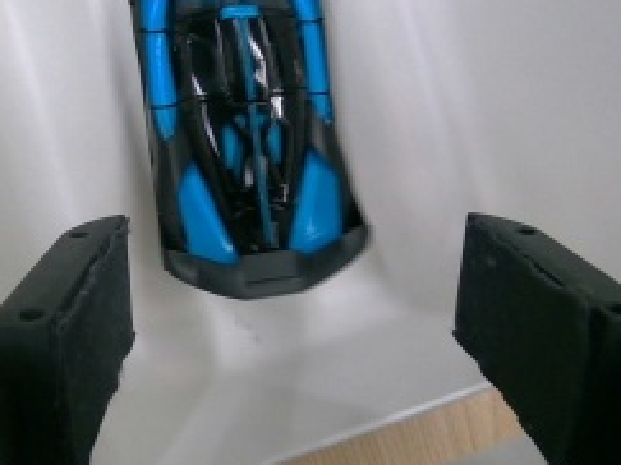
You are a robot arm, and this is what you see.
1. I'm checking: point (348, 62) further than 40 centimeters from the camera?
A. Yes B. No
B.
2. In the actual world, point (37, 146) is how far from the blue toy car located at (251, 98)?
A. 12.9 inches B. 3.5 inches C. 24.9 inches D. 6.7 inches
B.
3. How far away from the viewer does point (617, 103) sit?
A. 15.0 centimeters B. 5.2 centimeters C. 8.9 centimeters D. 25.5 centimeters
D.
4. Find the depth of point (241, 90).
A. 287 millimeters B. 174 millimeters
B.
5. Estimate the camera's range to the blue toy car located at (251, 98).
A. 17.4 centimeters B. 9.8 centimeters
A.
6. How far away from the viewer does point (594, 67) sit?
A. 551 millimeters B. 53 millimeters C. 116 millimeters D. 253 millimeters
D.
